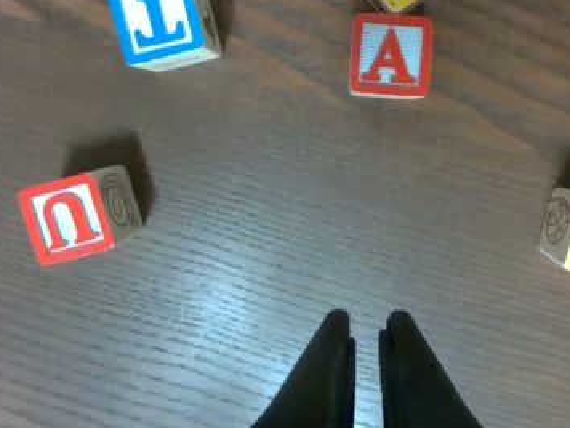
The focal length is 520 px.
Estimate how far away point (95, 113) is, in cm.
22.2
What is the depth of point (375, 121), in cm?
22.7
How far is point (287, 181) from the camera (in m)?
0.228
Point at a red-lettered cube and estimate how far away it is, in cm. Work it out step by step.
Position in the image: (80, 210)
Endpoints: (71, 176), (91, 254)
Span in the image = sqrt((91 - 71)^2 + (254 - 176)^2) = 81 px
True span ≈ 3.0 cm
Depth = focal length * true span / span in the image = 520 * 3.0 / 81 = 19.3 cm
